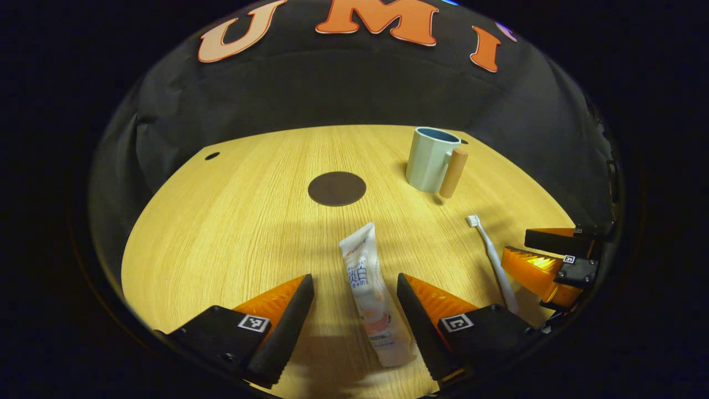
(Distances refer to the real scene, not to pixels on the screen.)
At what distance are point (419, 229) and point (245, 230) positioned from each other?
23.0cm

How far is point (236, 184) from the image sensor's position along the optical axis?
11.10 inches

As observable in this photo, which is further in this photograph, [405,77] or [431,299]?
[405,77]

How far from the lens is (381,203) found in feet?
0.829

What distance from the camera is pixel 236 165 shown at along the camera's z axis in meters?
0.337

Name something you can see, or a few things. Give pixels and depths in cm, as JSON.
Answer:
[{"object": "cup", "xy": [432, 159], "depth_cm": 23.5}, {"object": "white toothpaste tube", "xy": [374, 297], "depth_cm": 13.2}, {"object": "toothbrush", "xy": [493, 260], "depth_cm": 16.6}, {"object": "wooden desktop", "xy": [232, 233], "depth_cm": 19.8}, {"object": "dark round coaster", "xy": [337, 188], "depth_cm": 27.4}]

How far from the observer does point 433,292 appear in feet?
0.346

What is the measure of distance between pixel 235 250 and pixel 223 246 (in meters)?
0.023

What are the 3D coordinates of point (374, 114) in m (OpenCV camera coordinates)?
(0.064, -0.327, 0.509)

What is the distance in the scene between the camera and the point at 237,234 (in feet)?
0.647

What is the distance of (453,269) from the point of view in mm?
169

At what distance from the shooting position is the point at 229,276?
0.149 m

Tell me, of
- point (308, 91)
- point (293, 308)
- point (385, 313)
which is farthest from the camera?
point (308, 91)

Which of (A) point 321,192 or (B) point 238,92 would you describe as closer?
(A) point 321,192

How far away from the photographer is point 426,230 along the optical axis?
214mm

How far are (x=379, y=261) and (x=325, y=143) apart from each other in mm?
356

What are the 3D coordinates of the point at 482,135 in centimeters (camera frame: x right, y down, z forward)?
(55.0, -33.4, 56.7)

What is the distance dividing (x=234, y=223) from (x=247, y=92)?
17.49 inches
